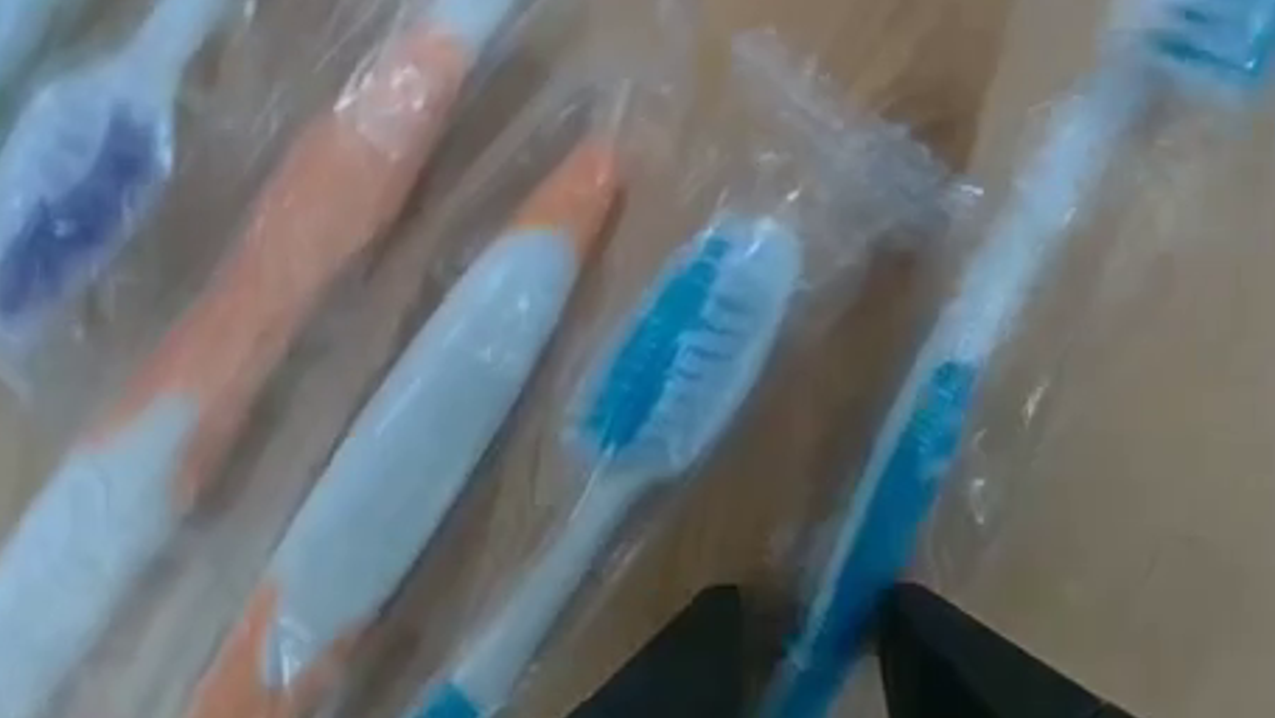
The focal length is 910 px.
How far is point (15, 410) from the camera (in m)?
0.107
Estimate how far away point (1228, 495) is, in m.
0.107
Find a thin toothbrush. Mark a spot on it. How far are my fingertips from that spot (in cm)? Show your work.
Where the fingertips would meet: pixel (827, 610), depth ~ 11.0 cm
Thin toothbrush: pixel (79, 175), depth ~ 10.3 cm
Forward = object depth - fingertip depth = 10.3 - 11.0 = -0.7 cm
Right of the fingertips ~ -8.6 cm
Down from the fingertips ~ -5.1 cm
Straight-line distance = sqrt(forward**2 + right**2 + down**2) = sqrt((-0.7)**2 + (-8.6)**2 + (-5.1)**2) = 10.0 cm
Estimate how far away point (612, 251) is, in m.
0.104
